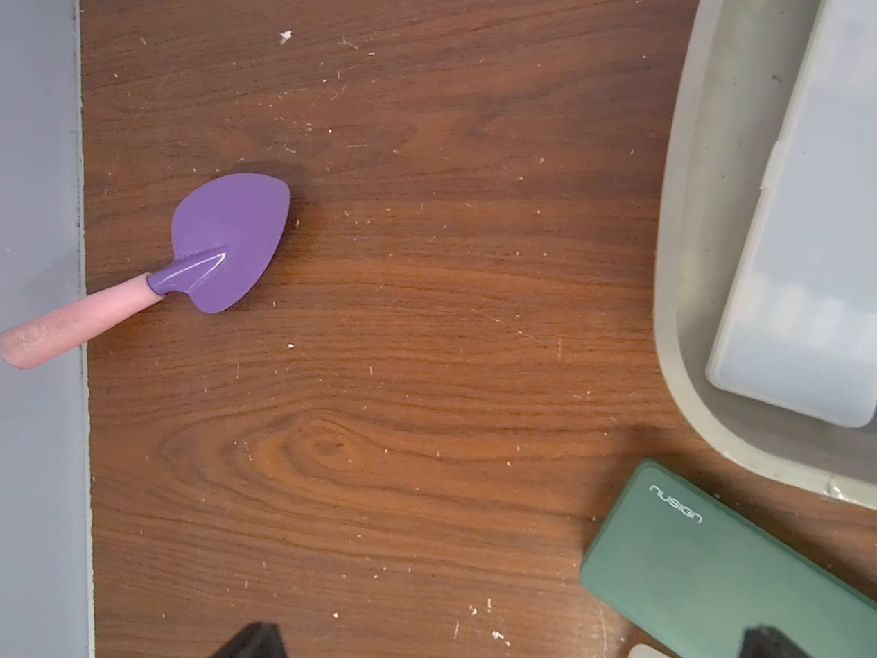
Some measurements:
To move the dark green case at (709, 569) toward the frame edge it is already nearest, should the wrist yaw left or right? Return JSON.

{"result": "left"}

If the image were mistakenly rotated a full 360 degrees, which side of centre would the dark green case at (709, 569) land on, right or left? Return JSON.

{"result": "right"}

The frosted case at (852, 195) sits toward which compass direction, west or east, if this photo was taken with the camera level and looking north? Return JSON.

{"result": "east"}

